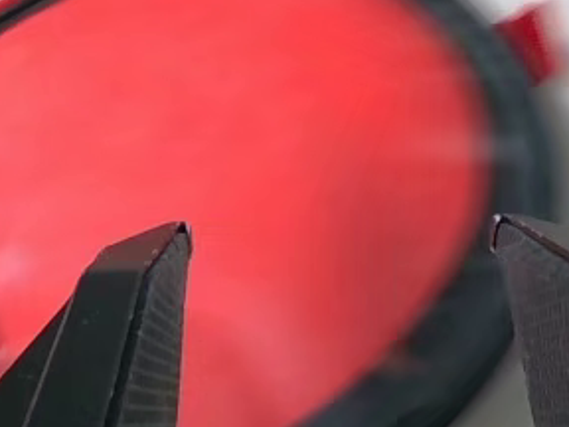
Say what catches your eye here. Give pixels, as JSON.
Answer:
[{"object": "case", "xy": [212, 184]}]

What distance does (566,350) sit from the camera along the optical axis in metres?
0.083

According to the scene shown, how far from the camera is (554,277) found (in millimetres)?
86

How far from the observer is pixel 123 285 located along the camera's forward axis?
7.7 cm

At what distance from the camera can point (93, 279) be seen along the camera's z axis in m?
0.078
